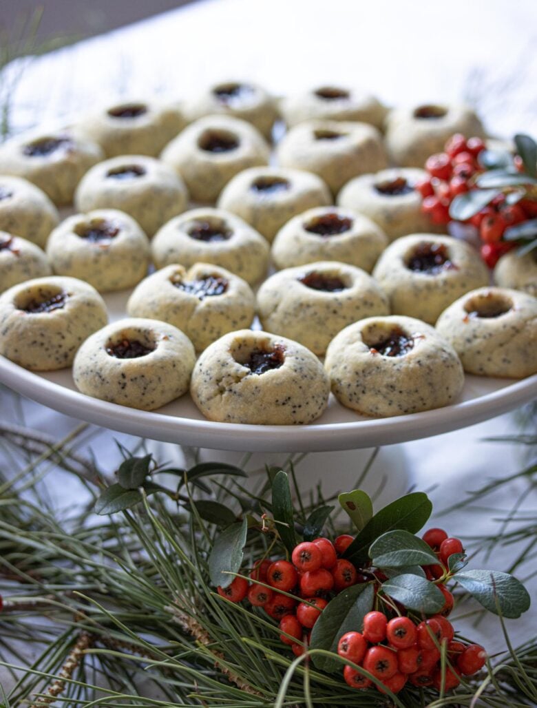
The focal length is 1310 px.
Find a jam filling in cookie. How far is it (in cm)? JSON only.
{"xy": [328, 224], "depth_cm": 48.9}
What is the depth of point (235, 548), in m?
0.367
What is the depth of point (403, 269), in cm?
46.3
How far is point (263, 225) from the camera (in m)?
0.502
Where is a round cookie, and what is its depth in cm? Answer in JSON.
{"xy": [259, 380], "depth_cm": 40.1}
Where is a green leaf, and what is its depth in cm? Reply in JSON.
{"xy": [390, 521], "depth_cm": 36.2}
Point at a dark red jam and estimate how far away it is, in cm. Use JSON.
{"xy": [129, 349], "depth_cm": 42.3}
